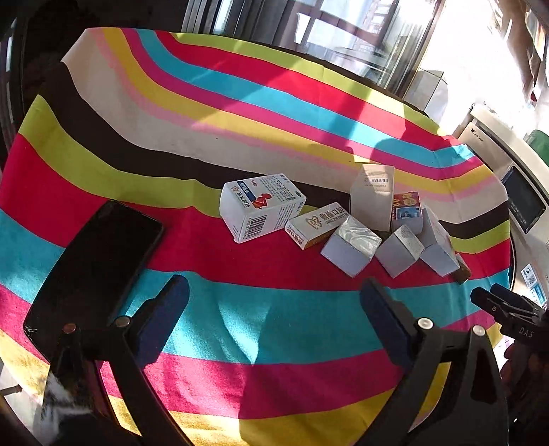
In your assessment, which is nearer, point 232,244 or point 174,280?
point 174,280

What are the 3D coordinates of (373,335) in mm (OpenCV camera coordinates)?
(88, 100, 161)

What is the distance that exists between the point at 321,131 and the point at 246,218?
28.0 cm

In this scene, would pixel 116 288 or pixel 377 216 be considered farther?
pixel 377 216

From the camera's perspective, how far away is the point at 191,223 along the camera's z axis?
7.11 inches

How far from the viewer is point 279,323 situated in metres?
0.15

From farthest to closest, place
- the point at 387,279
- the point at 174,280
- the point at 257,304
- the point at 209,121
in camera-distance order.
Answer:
1. the point at 209,121
2. the point at 387,279
3. the point at 257,304
4. the point at 174,280

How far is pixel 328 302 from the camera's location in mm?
174

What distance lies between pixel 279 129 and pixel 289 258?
0.23m

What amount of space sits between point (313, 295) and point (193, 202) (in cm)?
13.7

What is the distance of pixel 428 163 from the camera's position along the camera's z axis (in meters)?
0.44

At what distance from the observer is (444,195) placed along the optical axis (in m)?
0.41

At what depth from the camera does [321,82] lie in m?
0.37

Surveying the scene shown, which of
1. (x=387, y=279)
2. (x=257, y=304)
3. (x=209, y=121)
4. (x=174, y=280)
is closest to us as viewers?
(x=174, y=280)

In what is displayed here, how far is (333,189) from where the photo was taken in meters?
0.29

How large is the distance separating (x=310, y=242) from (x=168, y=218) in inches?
5.16

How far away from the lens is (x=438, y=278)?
0.23 meters

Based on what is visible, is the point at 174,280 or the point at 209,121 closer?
the point at 174,280

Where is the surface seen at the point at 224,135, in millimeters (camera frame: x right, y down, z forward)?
(-69, -121, 280)

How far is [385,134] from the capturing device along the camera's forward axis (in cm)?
42.7

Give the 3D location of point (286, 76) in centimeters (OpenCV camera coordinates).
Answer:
(2.4, -28.2, 35.3)

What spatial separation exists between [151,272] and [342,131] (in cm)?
39.7

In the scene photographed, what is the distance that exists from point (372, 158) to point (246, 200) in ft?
1.08
